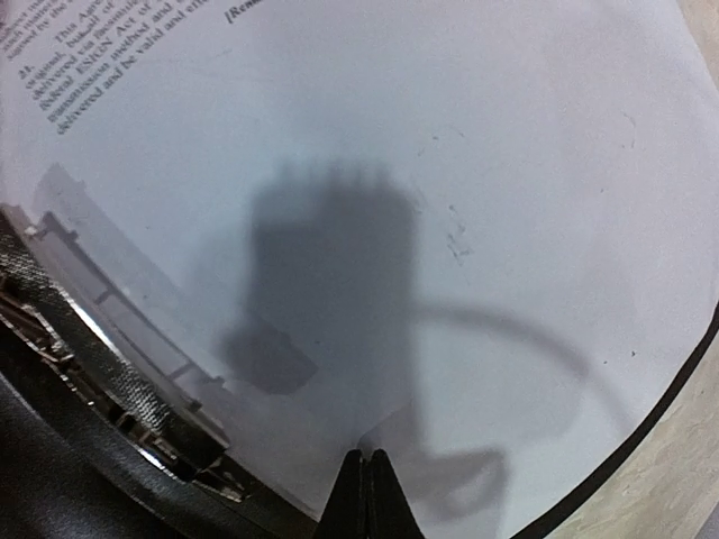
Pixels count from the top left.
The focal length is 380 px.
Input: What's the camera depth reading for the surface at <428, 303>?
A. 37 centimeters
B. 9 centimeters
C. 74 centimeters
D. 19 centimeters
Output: B
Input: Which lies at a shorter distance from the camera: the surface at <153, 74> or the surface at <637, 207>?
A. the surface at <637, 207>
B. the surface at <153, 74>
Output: B
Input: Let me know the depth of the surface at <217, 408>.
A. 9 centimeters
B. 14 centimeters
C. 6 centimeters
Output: A
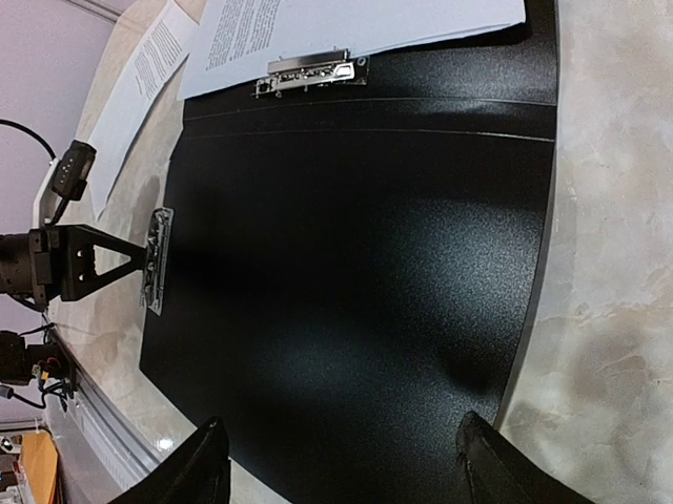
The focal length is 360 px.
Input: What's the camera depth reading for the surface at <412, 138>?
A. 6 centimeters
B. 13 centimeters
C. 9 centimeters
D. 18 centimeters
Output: D
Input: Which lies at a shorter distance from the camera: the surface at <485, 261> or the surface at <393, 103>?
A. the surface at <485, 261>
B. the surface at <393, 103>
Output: A
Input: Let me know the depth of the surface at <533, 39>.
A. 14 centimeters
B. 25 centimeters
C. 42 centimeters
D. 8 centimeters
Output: A
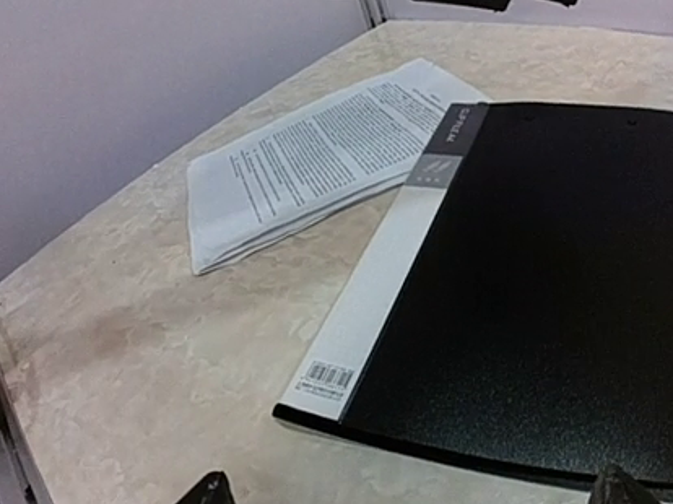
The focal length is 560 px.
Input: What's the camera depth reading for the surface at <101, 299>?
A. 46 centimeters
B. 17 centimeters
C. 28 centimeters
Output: A
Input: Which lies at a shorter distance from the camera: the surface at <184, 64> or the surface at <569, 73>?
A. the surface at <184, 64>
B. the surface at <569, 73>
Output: B
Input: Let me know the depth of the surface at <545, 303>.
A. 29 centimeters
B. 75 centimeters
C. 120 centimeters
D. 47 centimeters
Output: A
